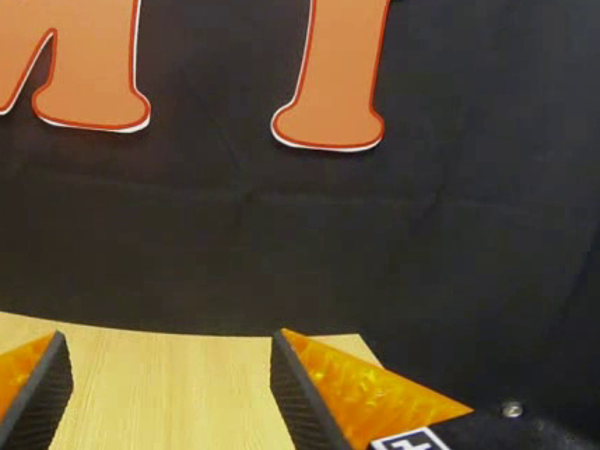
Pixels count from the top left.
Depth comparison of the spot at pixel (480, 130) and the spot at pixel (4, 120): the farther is the spot at pixel (480, 130).
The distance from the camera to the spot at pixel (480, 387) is 90.3 centimeters.
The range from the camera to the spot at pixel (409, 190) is 64.0 centimeters.
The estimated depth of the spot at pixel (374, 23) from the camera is 52.1 centimeters.
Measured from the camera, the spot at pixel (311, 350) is 14.4 centimeters away.
